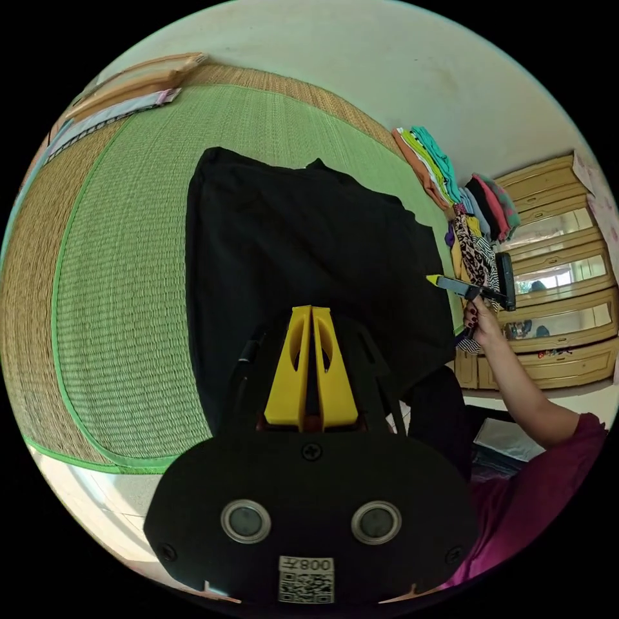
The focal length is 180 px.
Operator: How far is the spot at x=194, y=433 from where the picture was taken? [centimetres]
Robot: 15.7 centimetres
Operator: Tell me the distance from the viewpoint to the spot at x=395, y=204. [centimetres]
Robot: 40.6 centimetres
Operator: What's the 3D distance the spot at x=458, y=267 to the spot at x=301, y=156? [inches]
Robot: 31.8 inches
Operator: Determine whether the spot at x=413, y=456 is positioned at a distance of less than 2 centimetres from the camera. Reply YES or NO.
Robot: NO
